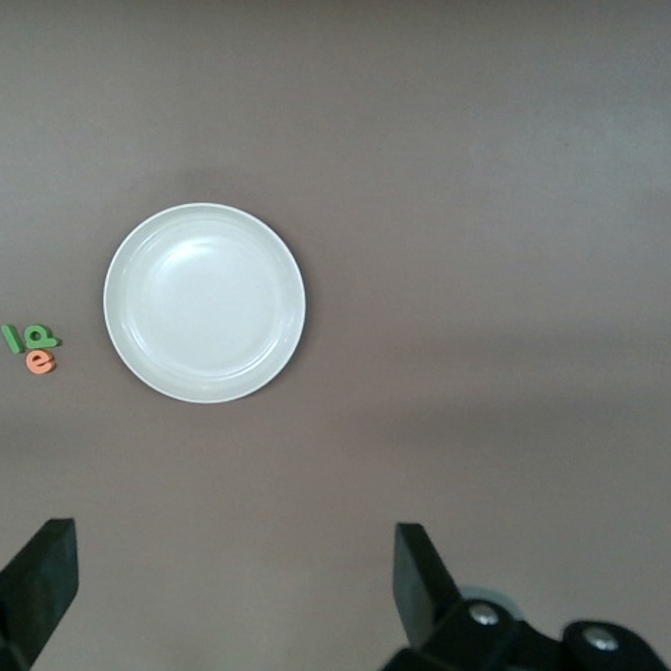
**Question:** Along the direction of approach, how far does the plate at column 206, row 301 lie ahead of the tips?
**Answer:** 39.9 cm

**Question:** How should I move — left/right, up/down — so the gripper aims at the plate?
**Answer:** left by 5.7 cm, up by 5.1 cm

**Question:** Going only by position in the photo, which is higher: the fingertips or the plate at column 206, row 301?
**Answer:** the plate at column 206, row 301

